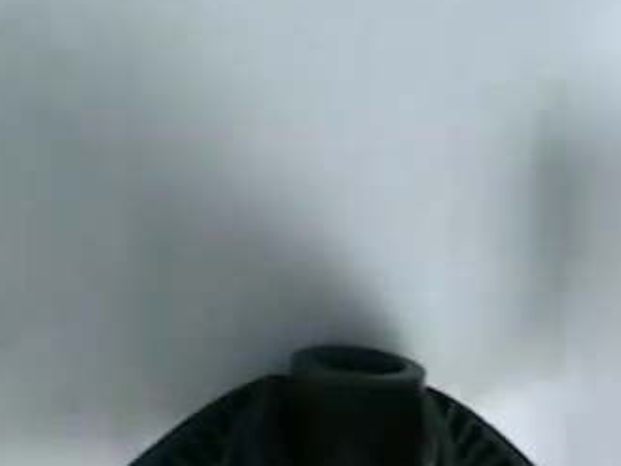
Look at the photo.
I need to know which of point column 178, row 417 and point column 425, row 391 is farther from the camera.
Point column 178, row 417 is farther.
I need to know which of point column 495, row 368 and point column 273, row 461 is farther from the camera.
Point column 495, row 368 is farther.
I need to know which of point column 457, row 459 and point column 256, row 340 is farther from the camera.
Point column 256, row 340 is farther.
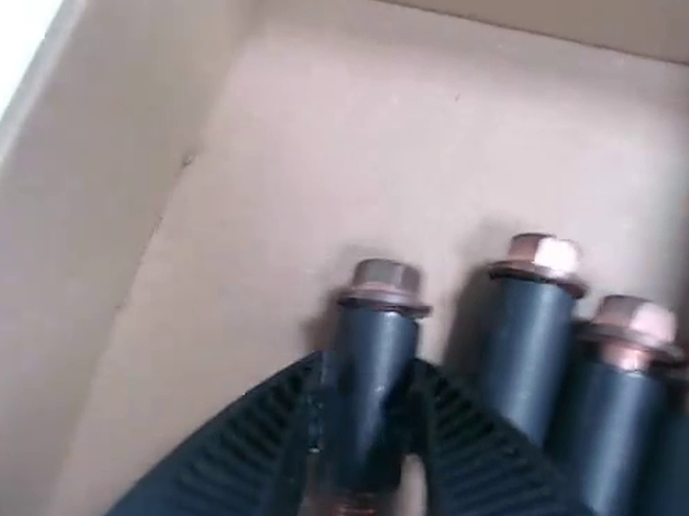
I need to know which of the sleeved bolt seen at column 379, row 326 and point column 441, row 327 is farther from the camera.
Point column 441, row 327 is farther.
